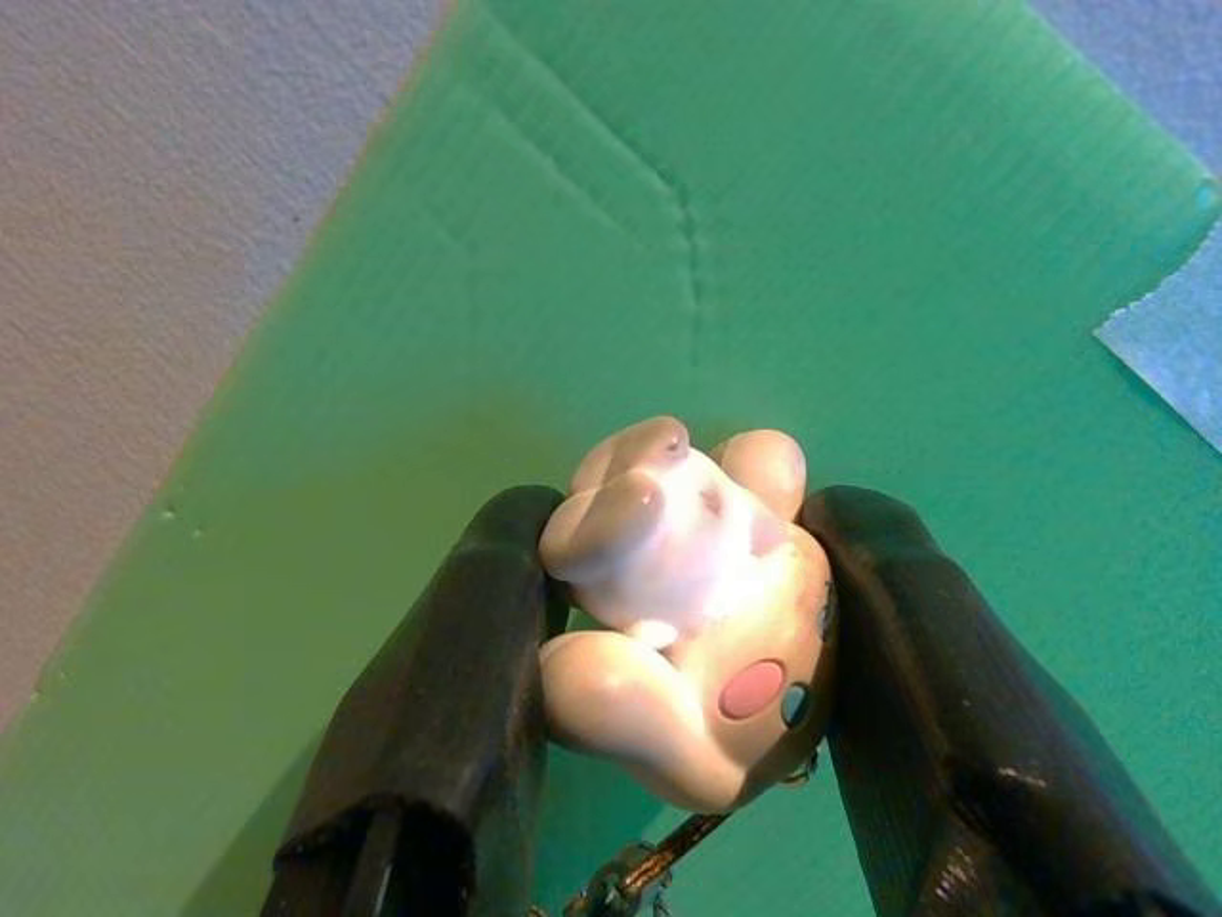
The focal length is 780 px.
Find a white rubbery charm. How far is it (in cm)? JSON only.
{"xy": [676, 543], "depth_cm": 7.6}
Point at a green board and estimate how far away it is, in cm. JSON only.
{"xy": [846, 224], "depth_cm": 9.3}
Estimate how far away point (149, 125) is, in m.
0.11
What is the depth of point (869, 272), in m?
0.09
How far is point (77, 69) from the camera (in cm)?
11.4
